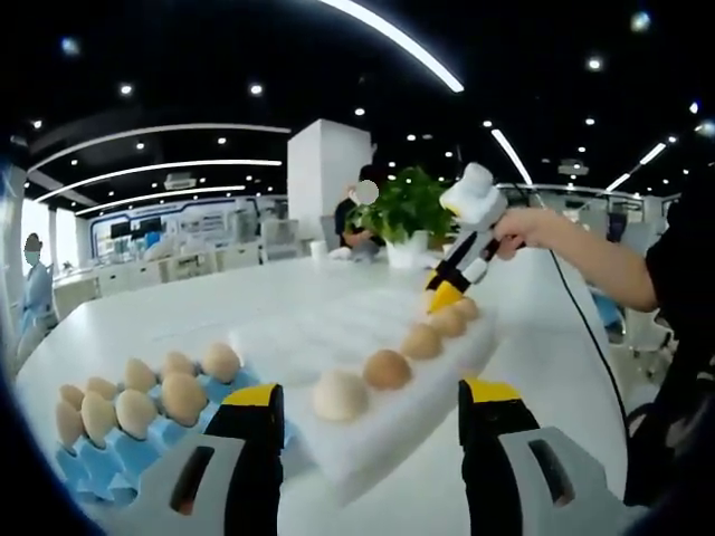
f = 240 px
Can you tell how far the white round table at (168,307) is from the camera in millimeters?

~443 mm

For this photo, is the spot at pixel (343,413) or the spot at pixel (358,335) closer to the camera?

the spot at pixel (343,413)

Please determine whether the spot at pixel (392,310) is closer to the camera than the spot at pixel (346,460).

no

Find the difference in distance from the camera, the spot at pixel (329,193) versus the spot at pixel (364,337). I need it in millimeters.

~3096 mm

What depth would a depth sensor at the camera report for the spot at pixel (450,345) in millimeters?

~226 mm

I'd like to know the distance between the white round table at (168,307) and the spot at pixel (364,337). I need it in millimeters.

~530 mm

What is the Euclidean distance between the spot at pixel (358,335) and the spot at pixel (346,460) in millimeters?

~162 mm

